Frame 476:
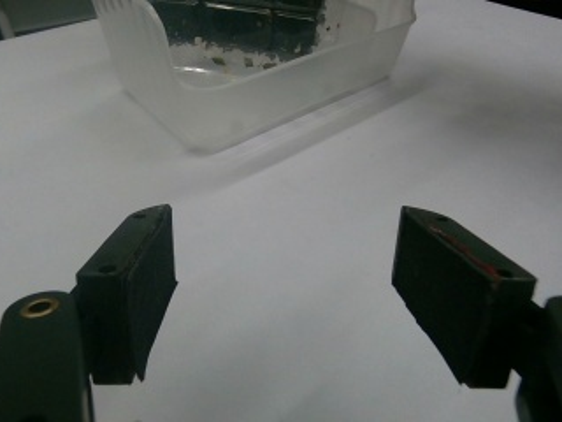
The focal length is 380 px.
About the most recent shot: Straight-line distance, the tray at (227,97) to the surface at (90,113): twelve centimetres.
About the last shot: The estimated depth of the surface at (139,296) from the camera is seven centimetres.
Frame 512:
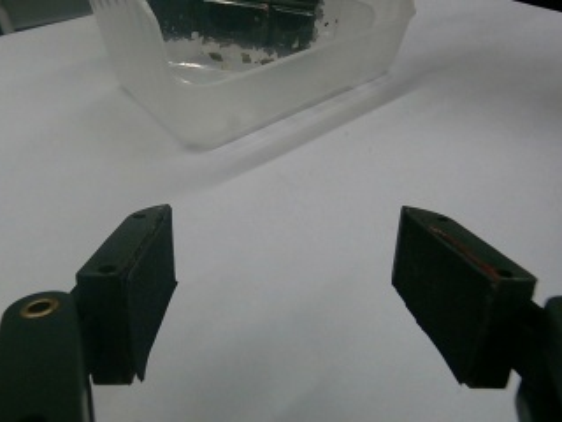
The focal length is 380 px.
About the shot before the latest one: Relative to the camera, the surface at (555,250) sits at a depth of twenty-three centimetres.
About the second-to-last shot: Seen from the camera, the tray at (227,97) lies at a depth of twenty-three centimetres.
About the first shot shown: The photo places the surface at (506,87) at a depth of thirty-six centimetres.
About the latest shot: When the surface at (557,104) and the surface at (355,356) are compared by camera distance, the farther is the surface at (557,104).
